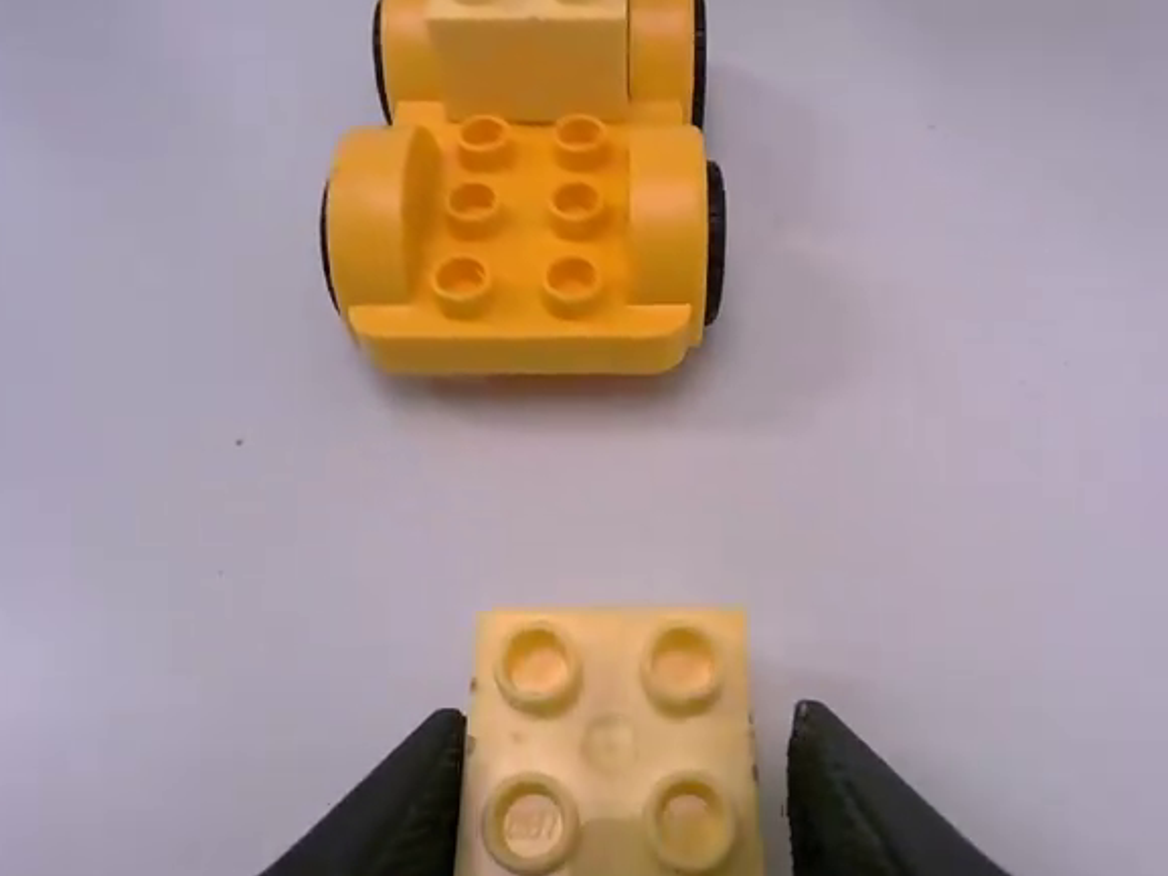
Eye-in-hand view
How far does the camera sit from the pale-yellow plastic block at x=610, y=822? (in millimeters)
Around 83 millimeters.
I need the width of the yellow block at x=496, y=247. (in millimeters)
About 54 millimeters.
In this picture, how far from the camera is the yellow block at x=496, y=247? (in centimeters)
Roughly 12.1 centimeters.
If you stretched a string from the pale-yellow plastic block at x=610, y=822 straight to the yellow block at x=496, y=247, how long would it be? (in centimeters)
Close to 8.2 centimeters.
